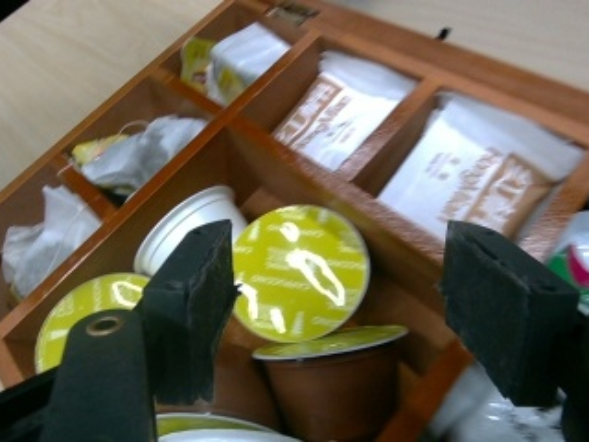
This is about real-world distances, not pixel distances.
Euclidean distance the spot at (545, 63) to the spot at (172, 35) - 25cm
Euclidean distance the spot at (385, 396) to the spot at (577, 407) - 7cm
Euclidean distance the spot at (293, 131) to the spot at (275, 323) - 9cm
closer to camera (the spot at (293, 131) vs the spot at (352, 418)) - The spot at (352, 418)
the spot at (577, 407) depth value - 6cm
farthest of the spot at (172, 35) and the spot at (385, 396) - The spot at (172, 35)
